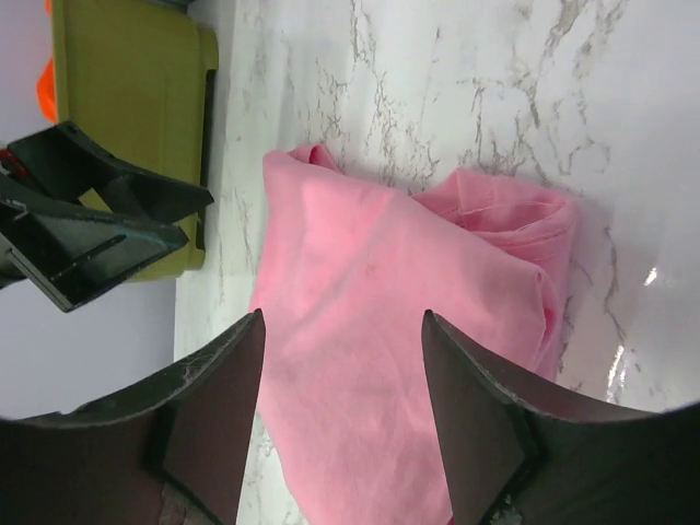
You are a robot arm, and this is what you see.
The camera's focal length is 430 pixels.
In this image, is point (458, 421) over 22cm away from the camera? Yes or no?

No

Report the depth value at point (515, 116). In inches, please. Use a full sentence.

Looking through the camera, point (515, 116) is about 7.1in away.

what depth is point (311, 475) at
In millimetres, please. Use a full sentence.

From the lens, point (311, 475) is about 209mm away.

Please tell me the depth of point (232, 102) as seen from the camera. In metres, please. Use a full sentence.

The distance between the lens and point (232, 102) is 0.484m.

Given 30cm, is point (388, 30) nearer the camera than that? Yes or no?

Yes

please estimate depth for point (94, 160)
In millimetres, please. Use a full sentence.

The distance between the lens and point (94, 160) is 315mm.

